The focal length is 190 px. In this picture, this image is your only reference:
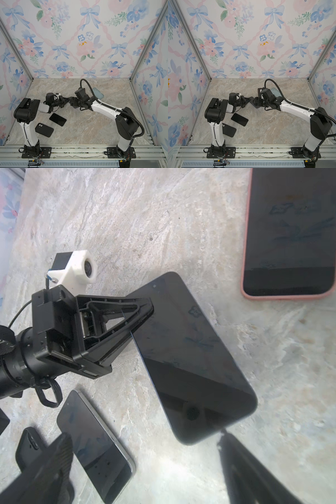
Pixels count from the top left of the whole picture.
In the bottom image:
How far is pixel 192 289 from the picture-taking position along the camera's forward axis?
23.5 cm

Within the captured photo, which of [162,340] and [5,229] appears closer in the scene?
[162,340]

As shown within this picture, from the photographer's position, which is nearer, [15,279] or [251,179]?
[251,179]

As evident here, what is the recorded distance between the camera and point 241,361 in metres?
0.206

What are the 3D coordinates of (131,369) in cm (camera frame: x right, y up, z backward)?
(-5.2, -4.3, -25.6)

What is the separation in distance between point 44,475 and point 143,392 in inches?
7.20

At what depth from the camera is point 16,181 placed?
0.473 meters

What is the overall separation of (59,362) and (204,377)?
0.128 metres

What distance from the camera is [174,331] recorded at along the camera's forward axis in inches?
7.35

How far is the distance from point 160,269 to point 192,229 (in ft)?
0.195

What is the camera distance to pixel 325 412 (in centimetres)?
17.7

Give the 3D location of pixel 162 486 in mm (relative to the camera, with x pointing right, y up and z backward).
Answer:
(-7, -165, -222)

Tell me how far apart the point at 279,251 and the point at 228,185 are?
0.343 feet

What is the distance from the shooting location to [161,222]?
264 millimetres

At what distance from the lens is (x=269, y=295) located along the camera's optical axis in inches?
7.63

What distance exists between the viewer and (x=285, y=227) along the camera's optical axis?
0.640 feet
